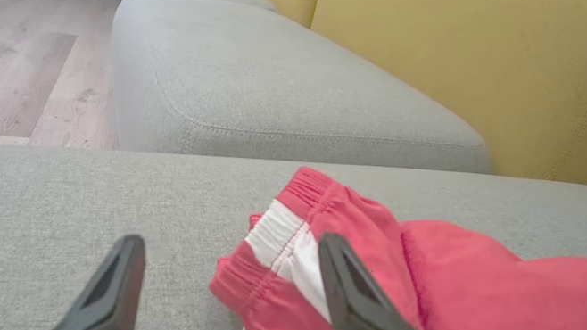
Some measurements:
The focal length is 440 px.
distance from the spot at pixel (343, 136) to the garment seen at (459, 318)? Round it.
About 48 cm
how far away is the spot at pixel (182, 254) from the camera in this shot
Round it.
About 23 cm
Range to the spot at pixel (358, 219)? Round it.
About 17 cm
